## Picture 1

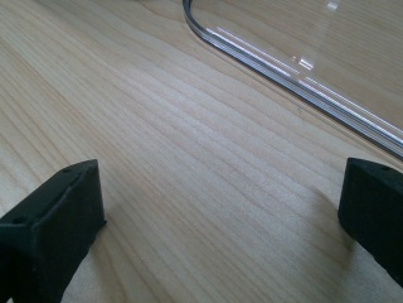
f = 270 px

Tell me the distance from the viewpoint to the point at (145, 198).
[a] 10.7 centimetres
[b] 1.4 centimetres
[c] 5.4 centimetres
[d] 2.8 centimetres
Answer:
a
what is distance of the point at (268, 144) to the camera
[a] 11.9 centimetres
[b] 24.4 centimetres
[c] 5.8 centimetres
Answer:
a
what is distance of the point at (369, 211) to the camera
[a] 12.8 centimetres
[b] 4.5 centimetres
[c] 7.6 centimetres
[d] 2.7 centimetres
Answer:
c
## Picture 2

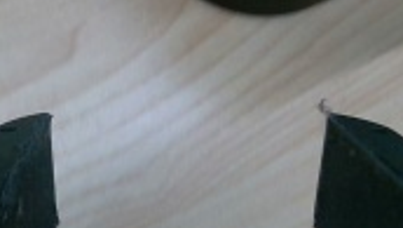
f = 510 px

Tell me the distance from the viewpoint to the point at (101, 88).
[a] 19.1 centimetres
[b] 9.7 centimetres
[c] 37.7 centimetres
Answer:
a
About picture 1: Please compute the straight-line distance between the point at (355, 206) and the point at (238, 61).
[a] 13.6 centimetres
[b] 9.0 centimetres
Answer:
b
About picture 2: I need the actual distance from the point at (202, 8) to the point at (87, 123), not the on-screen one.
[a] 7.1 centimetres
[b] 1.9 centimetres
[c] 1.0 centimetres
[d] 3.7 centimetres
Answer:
a
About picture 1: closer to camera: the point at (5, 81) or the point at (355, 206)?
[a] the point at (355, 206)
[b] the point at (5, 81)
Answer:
a
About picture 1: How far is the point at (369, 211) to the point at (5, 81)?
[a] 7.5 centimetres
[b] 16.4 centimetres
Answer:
b
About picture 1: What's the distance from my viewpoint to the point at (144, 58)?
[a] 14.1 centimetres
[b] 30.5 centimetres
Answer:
a
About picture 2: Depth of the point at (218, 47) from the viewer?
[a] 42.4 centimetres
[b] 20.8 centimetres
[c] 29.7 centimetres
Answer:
b
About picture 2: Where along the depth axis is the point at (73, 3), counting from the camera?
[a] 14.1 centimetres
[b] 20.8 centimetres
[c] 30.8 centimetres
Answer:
b
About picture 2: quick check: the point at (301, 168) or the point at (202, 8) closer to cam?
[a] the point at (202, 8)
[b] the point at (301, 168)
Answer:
b
